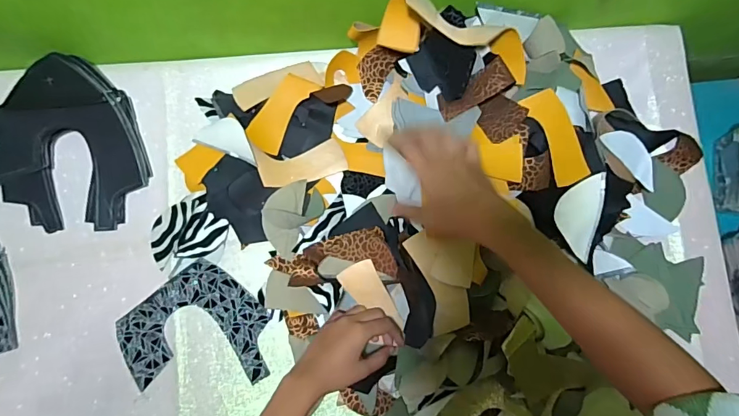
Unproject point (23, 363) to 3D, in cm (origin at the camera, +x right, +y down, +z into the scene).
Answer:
(-46.1, 20.7, 57.2)

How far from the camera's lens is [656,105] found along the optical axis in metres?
0.633

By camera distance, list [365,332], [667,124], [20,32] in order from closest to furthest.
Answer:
[365,332] → [20,32] → [667,124]

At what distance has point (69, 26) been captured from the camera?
549 millimetres

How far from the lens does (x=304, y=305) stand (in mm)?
585

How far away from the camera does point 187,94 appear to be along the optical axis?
24.76 inches

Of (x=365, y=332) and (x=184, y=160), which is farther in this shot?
(x=184, y=160)

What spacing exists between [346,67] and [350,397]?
1.523ft

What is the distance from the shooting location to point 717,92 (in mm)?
774

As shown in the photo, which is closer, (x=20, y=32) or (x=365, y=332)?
(x=365, y=332)

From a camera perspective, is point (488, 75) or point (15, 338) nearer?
point (488, 75)

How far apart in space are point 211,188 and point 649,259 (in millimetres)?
614

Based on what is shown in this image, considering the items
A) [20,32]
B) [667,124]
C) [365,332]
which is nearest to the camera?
[365,332]

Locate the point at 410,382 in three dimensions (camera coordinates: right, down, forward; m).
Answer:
(0.051, 0.217, 0.534)

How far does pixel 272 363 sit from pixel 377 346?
15.1 centimetres

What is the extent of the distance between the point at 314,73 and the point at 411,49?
0.154m

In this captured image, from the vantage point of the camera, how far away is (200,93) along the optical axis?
63.0 centimetres

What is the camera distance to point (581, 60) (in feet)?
2.023

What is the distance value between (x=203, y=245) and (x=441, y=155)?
0.358 meters

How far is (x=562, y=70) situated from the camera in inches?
23.27

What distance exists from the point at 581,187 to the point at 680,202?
19.3 centimetres

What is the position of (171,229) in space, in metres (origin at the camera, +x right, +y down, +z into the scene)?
(-0.275, 0.030, 0.598)

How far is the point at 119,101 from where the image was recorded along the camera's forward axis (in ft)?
1.965
